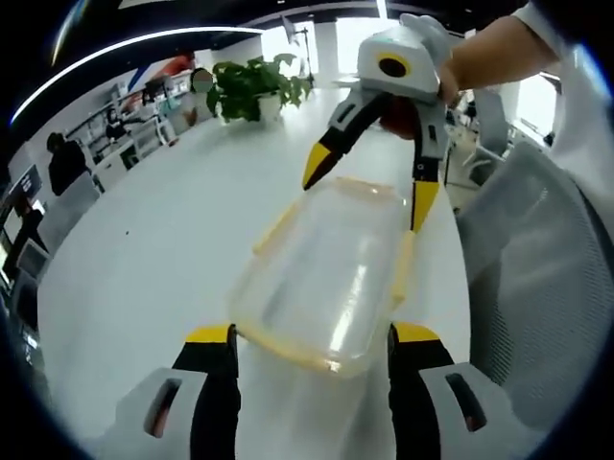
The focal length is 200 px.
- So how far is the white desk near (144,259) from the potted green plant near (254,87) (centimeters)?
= 57.3
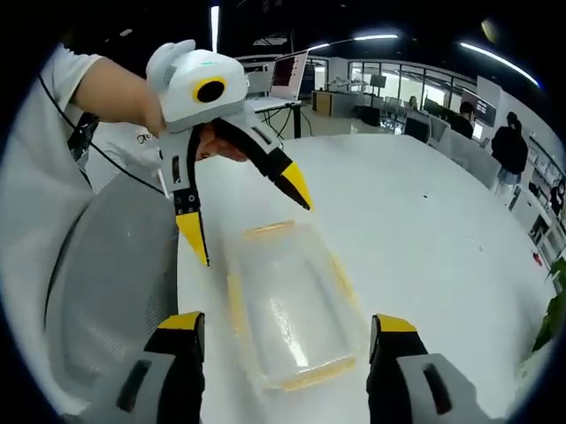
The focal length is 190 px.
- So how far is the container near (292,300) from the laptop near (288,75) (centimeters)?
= 86.1
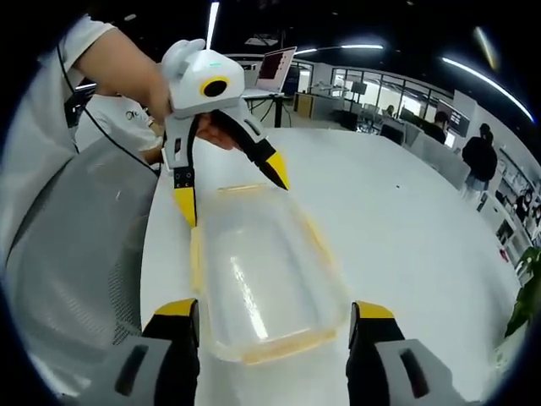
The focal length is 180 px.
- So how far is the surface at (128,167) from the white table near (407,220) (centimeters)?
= 60.7
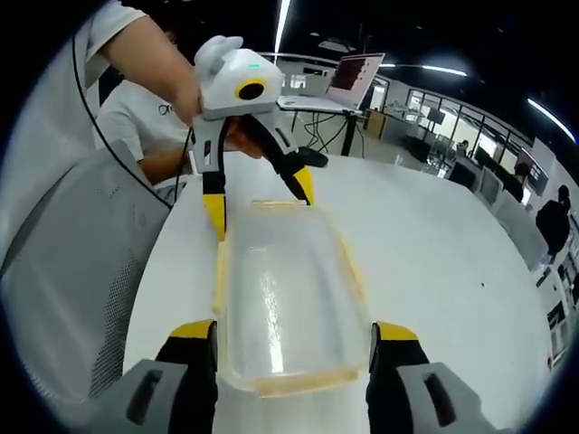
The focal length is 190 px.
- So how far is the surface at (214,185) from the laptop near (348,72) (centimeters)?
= 72.5
